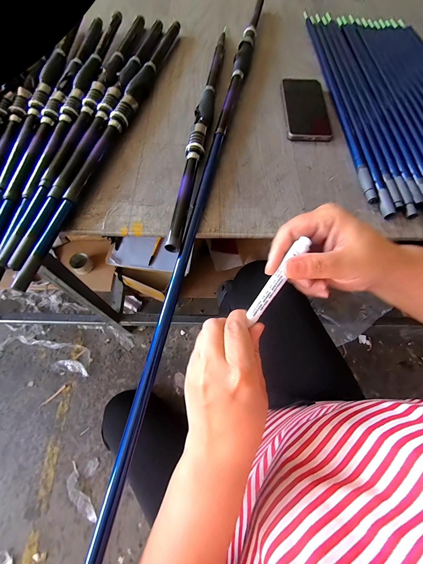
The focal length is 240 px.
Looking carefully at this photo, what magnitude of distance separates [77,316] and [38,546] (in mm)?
727

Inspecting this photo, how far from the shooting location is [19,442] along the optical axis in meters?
0.895

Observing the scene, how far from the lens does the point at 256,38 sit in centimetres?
53.0

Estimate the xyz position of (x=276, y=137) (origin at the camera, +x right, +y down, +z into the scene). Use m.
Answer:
(0.110, -0.245, 0.410)

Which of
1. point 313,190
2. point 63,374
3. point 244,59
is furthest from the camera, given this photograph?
point 63,374

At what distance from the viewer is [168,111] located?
1.439 ft

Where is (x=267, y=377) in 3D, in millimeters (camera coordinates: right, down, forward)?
(102, 173, 437)

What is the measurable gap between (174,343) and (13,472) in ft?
2.310

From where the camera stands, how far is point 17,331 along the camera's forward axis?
1.041m

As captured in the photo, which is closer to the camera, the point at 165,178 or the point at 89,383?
the point at 165,178

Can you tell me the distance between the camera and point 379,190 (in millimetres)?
349

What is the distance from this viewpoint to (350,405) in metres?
0.241

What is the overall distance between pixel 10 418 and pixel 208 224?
115.1 centimetres

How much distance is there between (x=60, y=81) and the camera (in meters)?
0.432

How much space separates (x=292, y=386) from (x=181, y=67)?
66.7cm

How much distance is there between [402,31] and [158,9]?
59.4 cm

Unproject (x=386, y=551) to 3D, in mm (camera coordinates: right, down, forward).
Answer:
(112, 173, 154)

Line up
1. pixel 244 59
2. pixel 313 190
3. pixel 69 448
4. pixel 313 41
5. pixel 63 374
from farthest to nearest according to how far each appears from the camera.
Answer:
pixel 63 374
pixel 69 448
pixel 313 41
pixel 244 59
pixel 313 190

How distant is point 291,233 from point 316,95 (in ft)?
1.360

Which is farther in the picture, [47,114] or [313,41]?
[313,41]

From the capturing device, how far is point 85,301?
0.676m

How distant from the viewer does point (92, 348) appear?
1.047 meters

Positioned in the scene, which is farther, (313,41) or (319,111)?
(313,41)
